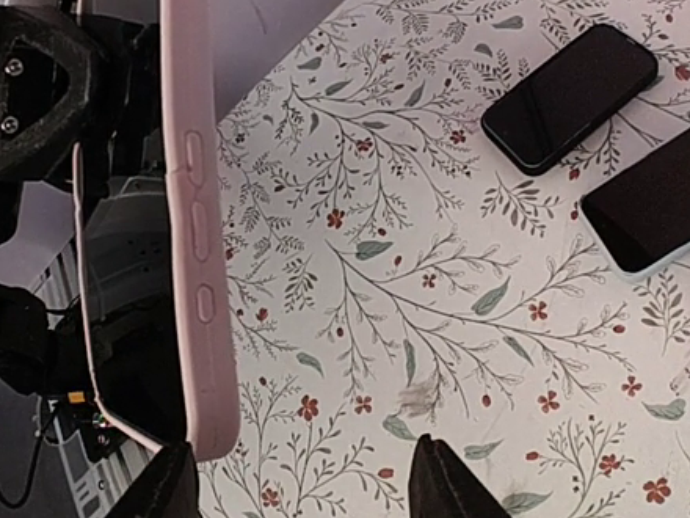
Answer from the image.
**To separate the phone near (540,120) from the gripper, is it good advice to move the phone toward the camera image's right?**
yes

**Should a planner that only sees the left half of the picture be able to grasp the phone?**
no

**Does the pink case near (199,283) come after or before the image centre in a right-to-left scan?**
after

